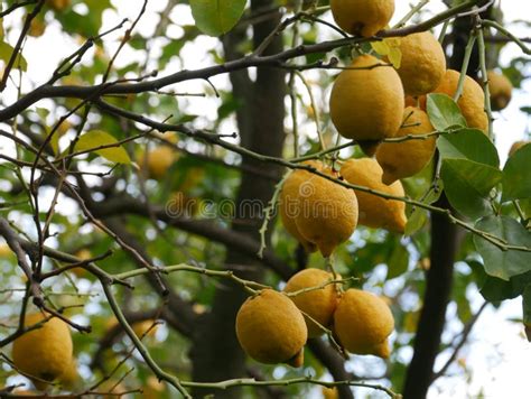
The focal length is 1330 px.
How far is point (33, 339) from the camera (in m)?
1.32
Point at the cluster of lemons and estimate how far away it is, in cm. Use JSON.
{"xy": [313, 318], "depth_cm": 126.8}
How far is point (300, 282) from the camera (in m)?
1.29
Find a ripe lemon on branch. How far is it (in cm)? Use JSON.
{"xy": [368, 102], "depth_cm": 111.6}
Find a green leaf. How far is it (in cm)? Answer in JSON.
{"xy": [468, 147], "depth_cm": 117.4}
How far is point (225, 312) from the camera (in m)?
1.96
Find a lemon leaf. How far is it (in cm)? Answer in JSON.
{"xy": [98, 142], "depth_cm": 134.2}
